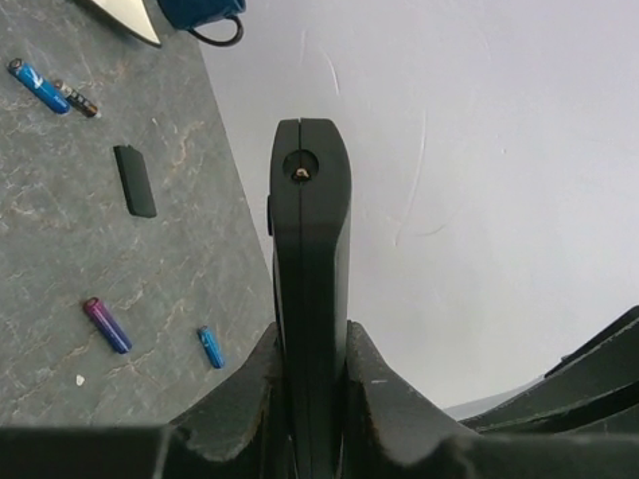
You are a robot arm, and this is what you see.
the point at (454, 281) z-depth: 78.7 cm
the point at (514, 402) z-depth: 17.9 cm
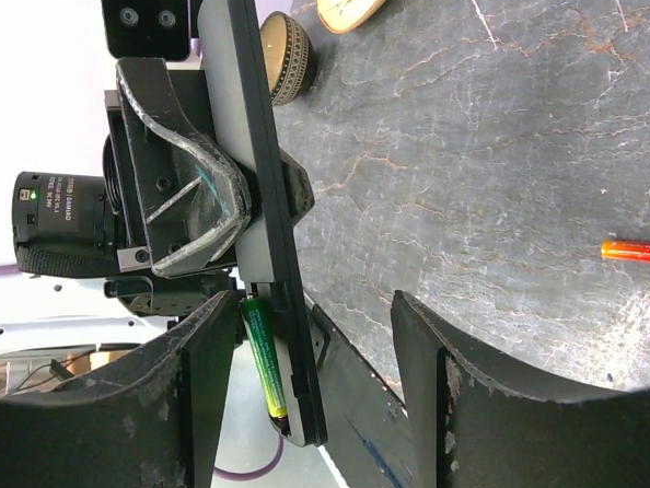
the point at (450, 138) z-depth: 35.0 cm
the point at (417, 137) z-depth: 38.2 cm
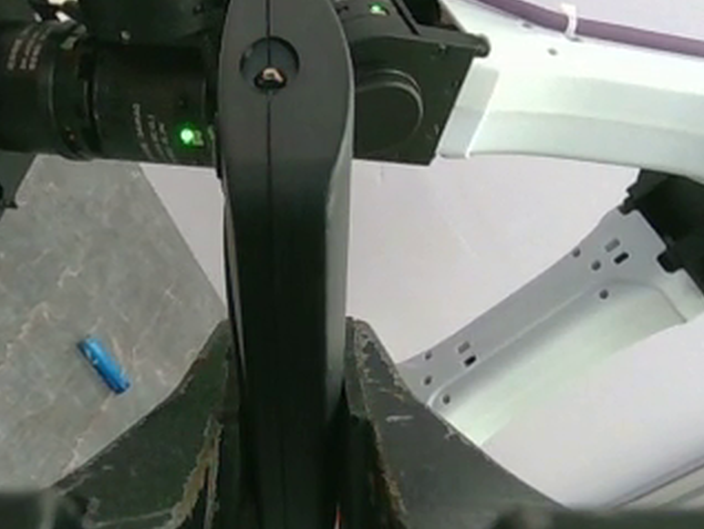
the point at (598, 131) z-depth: 39.4 cm
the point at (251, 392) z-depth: 9.9 cm
